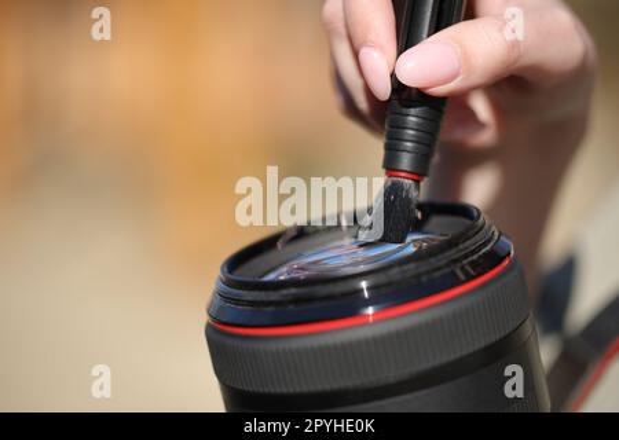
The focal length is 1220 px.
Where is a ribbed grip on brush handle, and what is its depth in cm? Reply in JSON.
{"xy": [411, 134], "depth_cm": 33.6}
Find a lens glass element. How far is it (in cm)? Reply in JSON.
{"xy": [348, 257], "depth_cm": 35.4}
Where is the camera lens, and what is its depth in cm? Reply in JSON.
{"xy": [377, 322], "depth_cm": 30.5}
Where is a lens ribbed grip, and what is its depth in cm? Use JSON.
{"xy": [372, 344], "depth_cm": 30.5}
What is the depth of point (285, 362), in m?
0.311
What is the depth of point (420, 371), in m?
0.307
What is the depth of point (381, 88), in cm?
34.6
